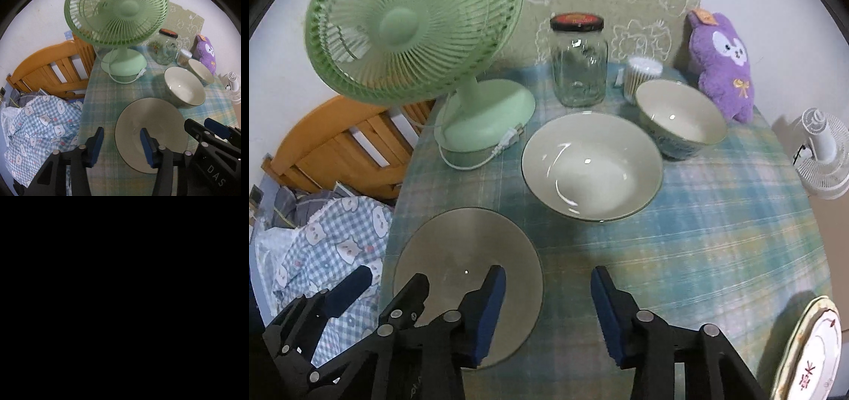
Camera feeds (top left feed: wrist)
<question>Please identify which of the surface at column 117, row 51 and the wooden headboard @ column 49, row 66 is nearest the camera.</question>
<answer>the surface at column 117, row 51</answer>
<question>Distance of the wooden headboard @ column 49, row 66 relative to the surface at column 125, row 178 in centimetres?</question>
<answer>64.4 cm</answer>
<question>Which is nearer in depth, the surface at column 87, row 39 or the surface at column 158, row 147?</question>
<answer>the surface at column 158, row 147</answer>
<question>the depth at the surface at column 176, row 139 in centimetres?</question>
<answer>13.3 cm</answer>
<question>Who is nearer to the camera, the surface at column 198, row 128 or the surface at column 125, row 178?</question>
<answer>the surface at column 198, row 128</answer>
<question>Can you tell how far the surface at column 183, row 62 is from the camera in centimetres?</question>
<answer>29.7 cm</answer>
